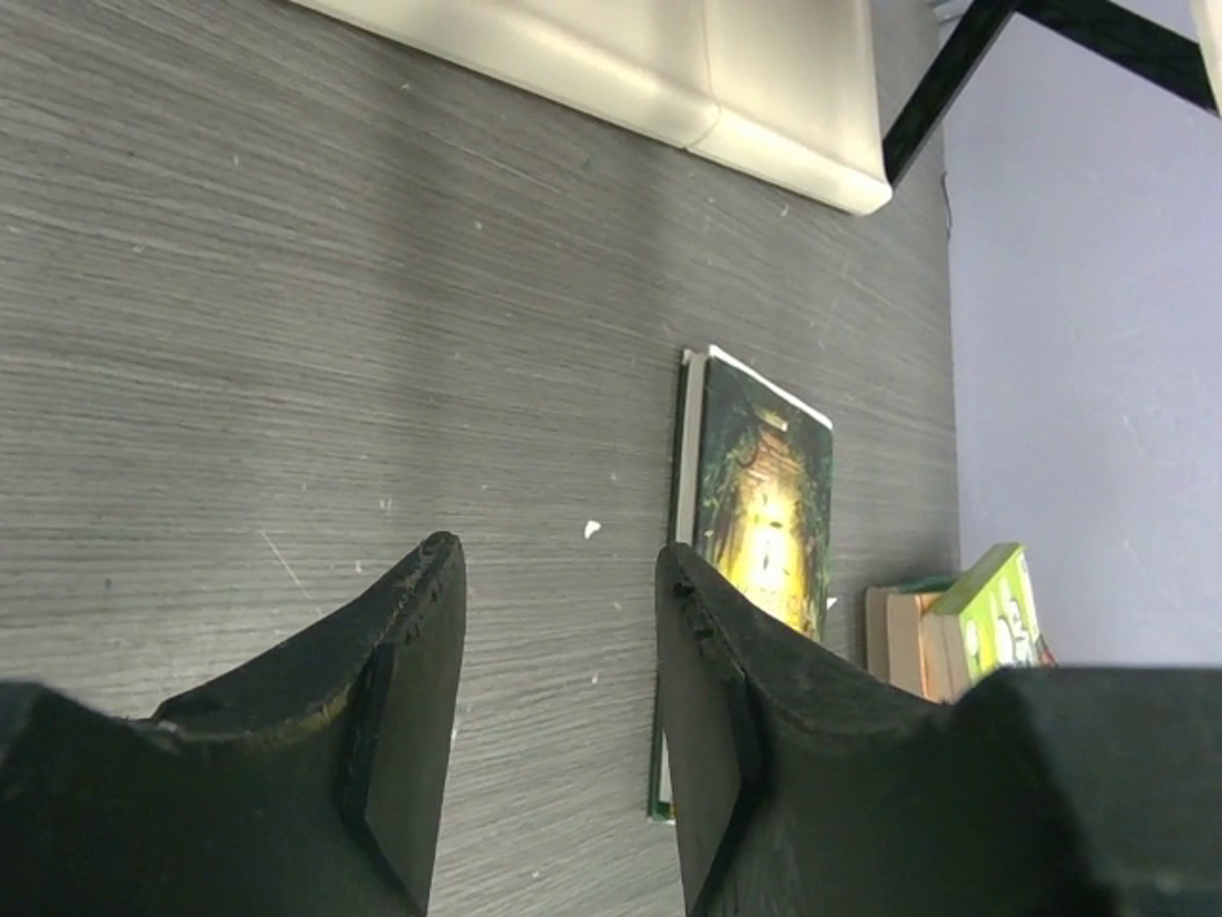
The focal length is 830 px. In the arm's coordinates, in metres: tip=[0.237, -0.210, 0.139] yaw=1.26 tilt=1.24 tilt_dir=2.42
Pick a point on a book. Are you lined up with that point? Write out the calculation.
Book: pixel (753, 444)
Going straight down, the gripper lands at: (218, 578)
Error right in the image ≈ 0.269 m
Error up in the image ≈ 0.076 m
Image right, in the arm's axes = (cos(yaw), sin(yaw)) = (cos(1.26), sin(1.26)) = (0.306, 0.952)
Image up, in the arm's axes = (-sin(yaw), cos(yaw)) = (-0.952, 0.306)
Move = error right · image right + error up · image up = 0.269 · (0.306, 0.952) + 0.076 · (-0.952, 0.306) = (0.010, 0.279) m
Goal = tip + move = (0.237, -0.210) + (0.010, 0.279) = (0.247, 0.069) m
Distance to move = √(0.010² + 0.279²) = 0.279 m
Lined up (within 0.02 m)? 0.279 ≥ 0.02, so no
